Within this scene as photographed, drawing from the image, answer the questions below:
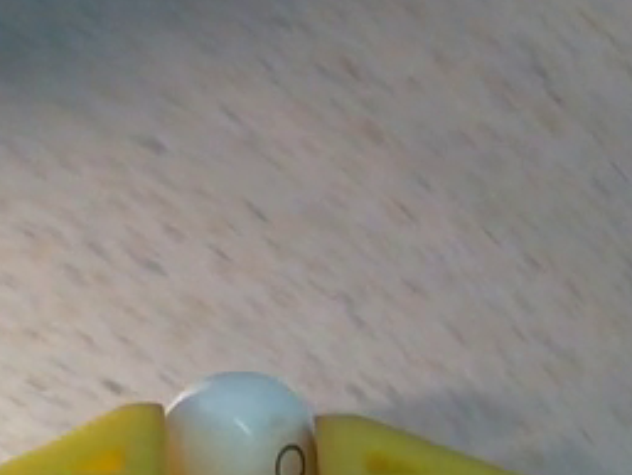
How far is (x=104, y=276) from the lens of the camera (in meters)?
0.293

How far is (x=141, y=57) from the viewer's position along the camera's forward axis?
0.308 metres

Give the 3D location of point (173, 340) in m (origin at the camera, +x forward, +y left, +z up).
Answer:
(0.289, 0.043, -0.030)

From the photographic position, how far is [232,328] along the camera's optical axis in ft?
0.950

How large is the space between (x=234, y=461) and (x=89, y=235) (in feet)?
0.712

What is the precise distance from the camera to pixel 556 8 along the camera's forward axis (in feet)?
1.014

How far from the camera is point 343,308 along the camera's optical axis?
290 mm

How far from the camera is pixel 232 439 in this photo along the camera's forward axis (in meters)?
0.090

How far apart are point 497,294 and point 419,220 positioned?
0.031 meters

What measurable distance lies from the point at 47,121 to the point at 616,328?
18.3cm

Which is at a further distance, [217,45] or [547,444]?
[217,45]

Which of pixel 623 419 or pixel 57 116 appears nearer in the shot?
pixel 623 419

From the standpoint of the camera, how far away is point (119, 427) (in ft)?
0.286

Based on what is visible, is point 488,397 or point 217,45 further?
point 217,45

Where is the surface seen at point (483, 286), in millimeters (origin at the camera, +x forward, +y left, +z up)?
(291, -48, -14)

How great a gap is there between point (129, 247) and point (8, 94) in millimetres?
67

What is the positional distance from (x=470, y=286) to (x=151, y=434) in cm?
21.4

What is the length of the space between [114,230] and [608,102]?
0.517ft

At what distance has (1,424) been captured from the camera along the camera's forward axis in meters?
0.285

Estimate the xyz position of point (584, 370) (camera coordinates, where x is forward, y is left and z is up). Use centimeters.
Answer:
(28.5, -7.5, -3.6)

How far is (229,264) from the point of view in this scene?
0.963ft
